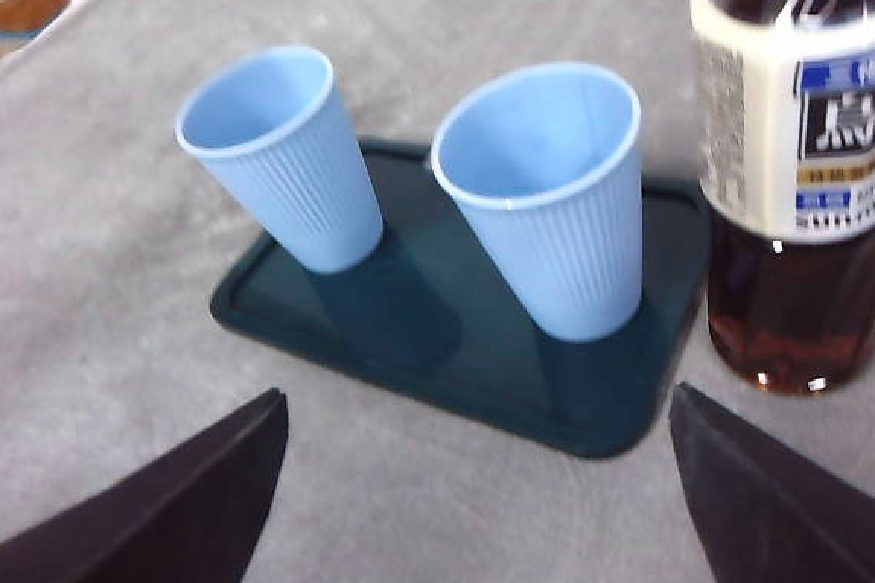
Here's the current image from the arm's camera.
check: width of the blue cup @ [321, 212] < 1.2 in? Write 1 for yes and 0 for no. 0
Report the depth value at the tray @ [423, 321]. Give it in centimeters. 35.4 cm
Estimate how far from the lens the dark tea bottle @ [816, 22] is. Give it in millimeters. 166 mm
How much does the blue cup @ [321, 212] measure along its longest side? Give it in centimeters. 11.9 cm
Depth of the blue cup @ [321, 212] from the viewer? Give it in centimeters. 35.6 cm
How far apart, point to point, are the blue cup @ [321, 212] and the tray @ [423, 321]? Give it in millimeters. 78 mm
